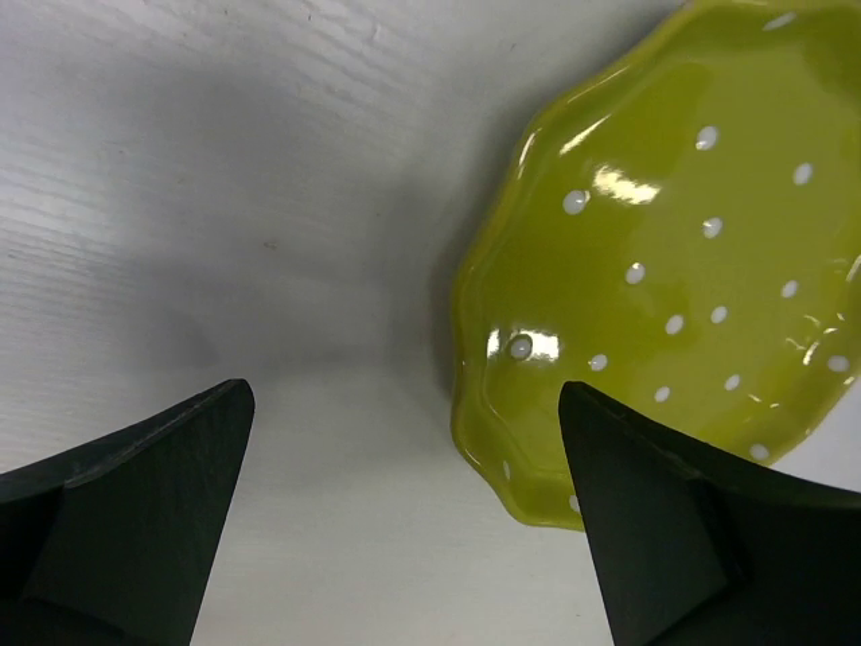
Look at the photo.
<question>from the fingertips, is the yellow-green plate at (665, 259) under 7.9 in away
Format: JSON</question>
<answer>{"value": true}</answer>
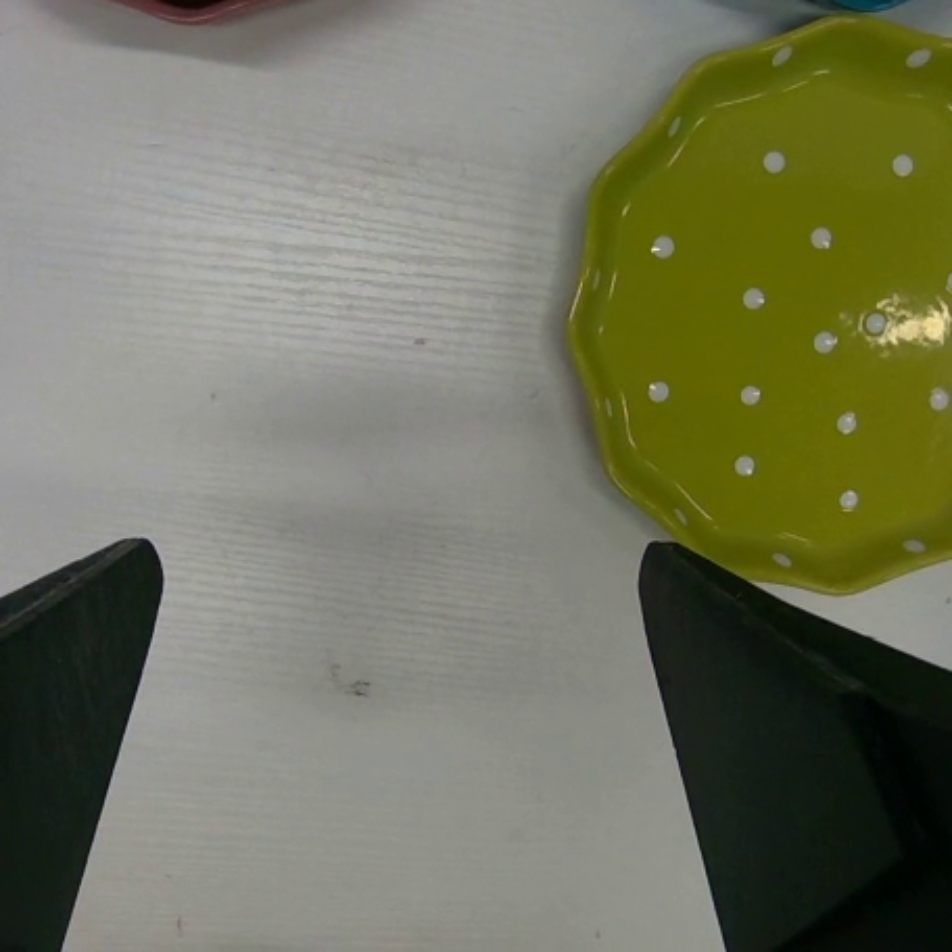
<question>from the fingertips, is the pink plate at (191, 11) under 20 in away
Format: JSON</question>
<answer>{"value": true}</answer>
